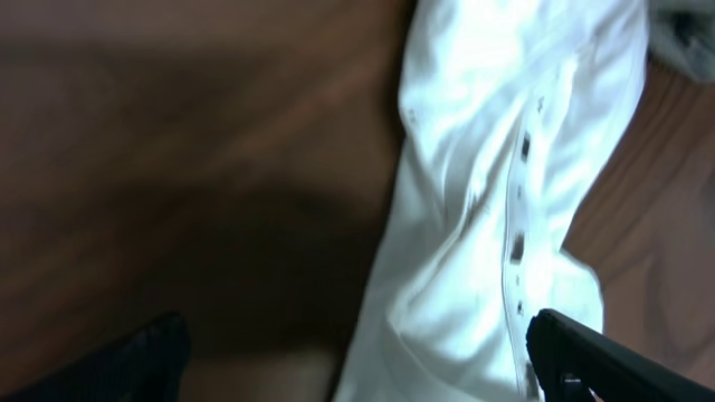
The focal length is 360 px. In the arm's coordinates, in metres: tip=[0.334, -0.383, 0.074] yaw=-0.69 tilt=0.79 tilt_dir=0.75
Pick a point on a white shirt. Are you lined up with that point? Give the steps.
White shirt: at (525, 68)
Spot straight below the gripper: (334, 327)
Offset right in the image ≈ 0.101 m
Offset up in the image ≈ 0.139 m
Image right, in the arm's axes = (cos(yaw), sin(yaw)) = (cos(-0.69), sin(-0.69)) = (0.771, -0.637)
Image up, in the arm's axes = (-sin(yaw), cos(yaw)) = (0.637, 0.771)
Move = offset right × image right + offset up × image up = 0.101 × (0.771, -0.637) + 0.139 × (0.637, 0.771) = (0.166, 0.043) m
New position = tip + move = (0.334, -0.383) + (0.166, 0.043) = (0.500, -0.340) m
Distance to move = √(0.166² + 0.043²) = 0.171 m
Lined up (within 0.02 m)? 0.171 ≥ 0.02, so no
